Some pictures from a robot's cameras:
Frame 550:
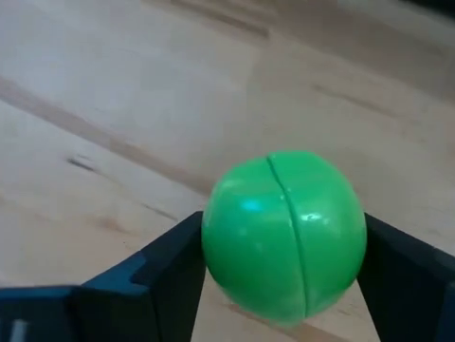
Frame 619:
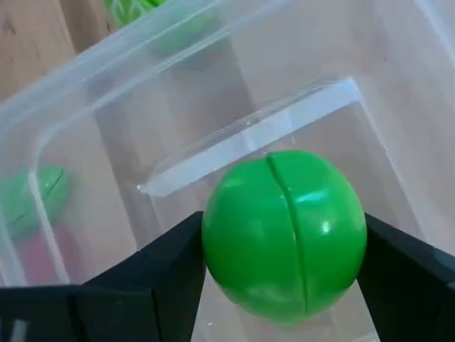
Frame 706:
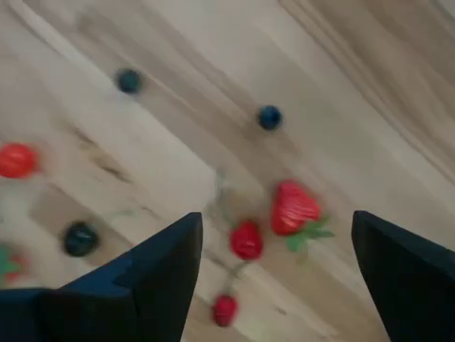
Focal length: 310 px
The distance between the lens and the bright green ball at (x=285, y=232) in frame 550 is 7.5cm.
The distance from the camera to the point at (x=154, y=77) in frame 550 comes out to 12.7cm.
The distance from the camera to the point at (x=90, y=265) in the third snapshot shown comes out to 25.6cm.
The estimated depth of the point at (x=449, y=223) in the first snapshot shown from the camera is 11.0cm.
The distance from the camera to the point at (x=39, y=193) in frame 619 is 17.7cm.
